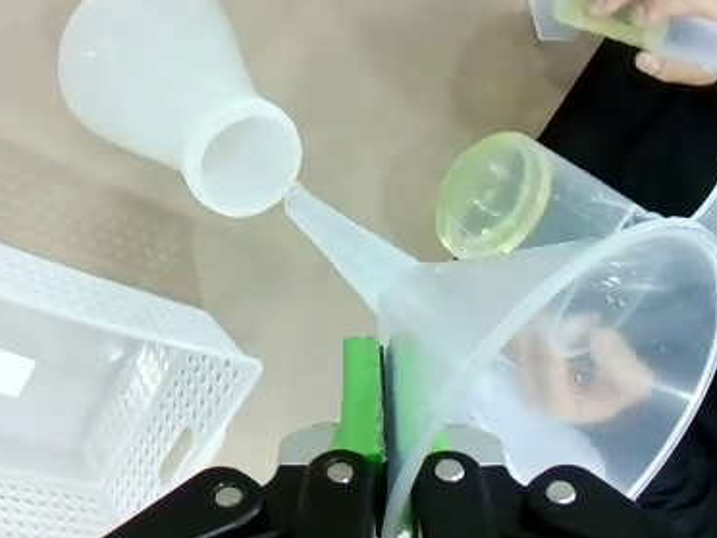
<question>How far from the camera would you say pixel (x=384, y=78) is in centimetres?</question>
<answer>around 48 cm</answer>
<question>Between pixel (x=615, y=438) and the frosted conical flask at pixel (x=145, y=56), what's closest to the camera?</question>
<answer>pixel (x=615, y=438)</answer>
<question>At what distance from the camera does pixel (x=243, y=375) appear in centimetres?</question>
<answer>around 46 cm</answer>
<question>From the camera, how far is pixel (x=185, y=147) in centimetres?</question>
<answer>around 25 cm</answer>
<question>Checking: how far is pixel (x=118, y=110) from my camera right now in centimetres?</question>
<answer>around 31 cm</answer>
